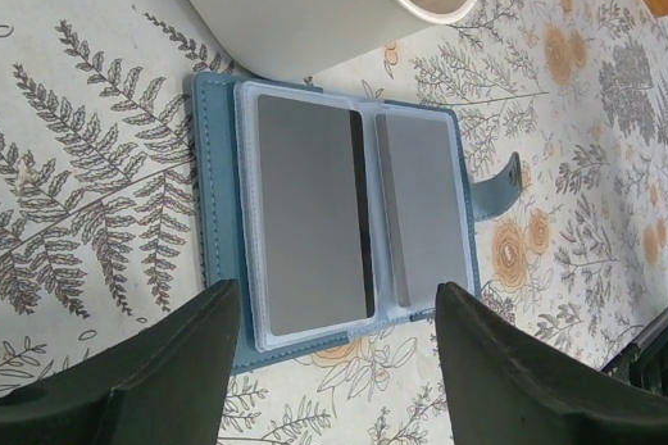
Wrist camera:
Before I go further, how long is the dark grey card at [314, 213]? ~8.6 cm
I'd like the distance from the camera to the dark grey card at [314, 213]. ~20.9 cm
